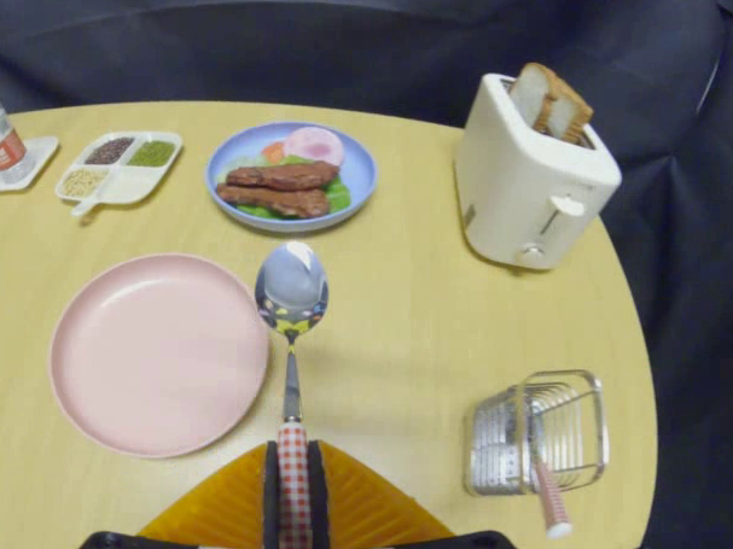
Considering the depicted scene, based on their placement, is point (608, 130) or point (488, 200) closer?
point (488, 200)

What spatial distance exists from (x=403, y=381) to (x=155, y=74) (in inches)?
30.17

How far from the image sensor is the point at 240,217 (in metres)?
0.407

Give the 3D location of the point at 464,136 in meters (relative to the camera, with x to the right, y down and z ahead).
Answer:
(0.144, -0.220, 0.507)

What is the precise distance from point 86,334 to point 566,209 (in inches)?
19.31

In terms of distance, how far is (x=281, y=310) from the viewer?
0.605 feet

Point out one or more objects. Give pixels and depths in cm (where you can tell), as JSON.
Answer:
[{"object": "pink plate", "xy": [158, 354], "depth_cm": 31.3}, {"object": "spoon", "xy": [292, 296], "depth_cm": 18.5}, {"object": "white toaster", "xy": [530, 175], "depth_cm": 33.8}, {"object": "wire cutlery holder", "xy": [536, 431]}]

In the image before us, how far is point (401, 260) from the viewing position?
442 mm

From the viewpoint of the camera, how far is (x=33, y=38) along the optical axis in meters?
0.421

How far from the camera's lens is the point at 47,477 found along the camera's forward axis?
208mm

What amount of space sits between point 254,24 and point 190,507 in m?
0.758

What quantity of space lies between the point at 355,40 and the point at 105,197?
1.711 feet

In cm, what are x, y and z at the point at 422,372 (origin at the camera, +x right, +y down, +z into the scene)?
(5.5, 10.5, 35.7)

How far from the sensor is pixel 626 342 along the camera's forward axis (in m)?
0.421

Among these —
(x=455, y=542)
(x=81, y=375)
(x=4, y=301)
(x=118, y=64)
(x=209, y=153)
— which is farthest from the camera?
(x=118, y=64)

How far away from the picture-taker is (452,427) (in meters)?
0.325

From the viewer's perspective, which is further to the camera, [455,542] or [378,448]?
[378,448]

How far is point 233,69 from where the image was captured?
0.612m
